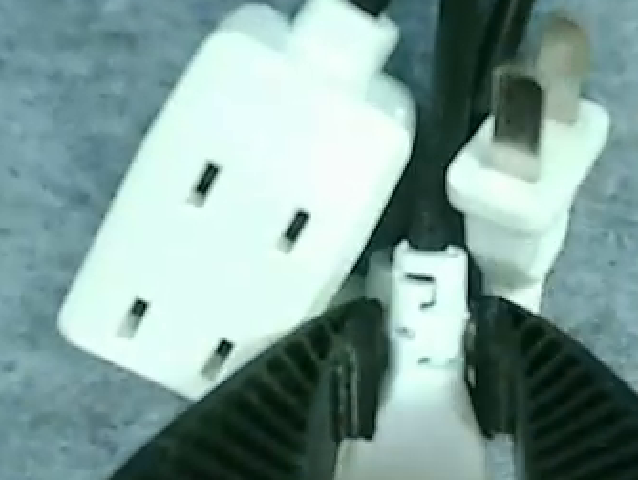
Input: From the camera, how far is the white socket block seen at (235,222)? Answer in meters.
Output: roughly 0.113 m
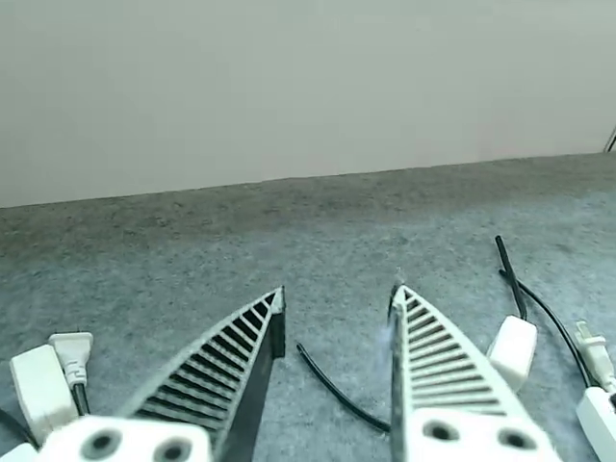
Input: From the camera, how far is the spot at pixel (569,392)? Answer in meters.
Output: roughly 0.265 m
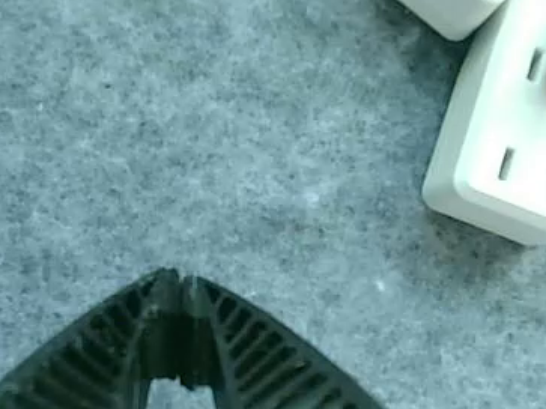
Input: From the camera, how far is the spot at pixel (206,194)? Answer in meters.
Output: roughly 0.142 m
